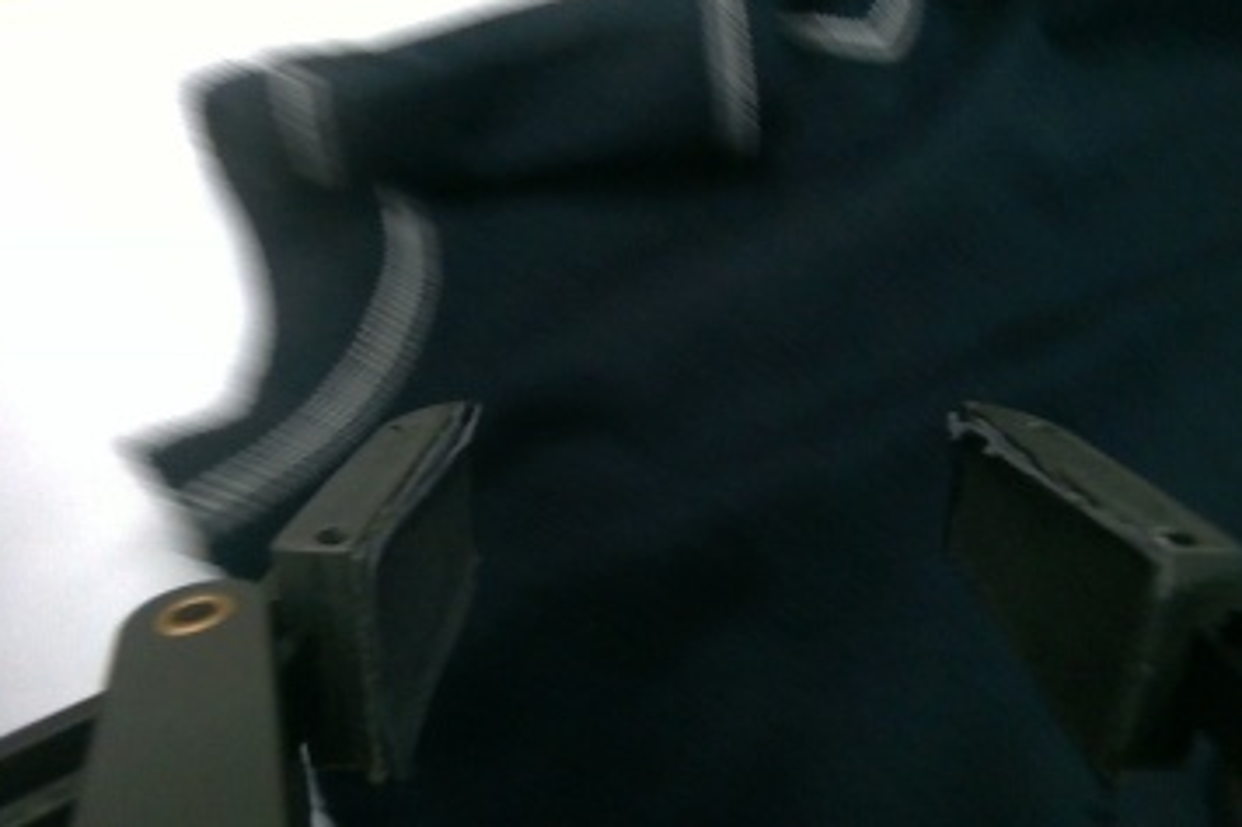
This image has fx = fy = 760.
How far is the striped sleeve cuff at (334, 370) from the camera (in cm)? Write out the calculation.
True size ≈ 9.5 cm
Endpoints: (216, 539), (435, 229)
Apparent size = √((435 - 216)² + (539 - 229)²) = 380 px
Depth = focal length · true size / apparent size = 760 · 9.5 / 380 = 19.0 cm
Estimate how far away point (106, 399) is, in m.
0.17
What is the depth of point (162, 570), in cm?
15.4
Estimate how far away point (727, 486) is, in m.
0.17
